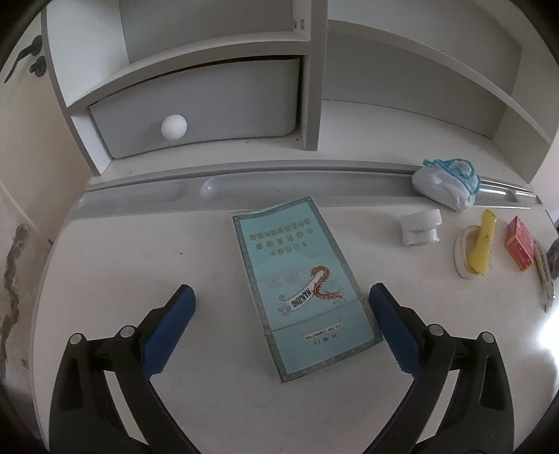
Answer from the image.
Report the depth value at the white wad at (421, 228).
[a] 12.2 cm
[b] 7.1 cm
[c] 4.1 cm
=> a
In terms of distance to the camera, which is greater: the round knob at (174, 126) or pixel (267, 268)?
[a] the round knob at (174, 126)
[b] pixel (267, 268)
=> a
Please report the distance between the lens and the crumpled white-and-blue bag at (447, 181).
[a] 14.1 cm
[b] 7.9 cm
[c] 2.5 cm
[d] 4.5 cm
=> a
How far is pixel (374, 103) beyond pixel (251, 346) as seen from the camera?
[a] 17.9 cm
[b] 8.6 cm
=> a
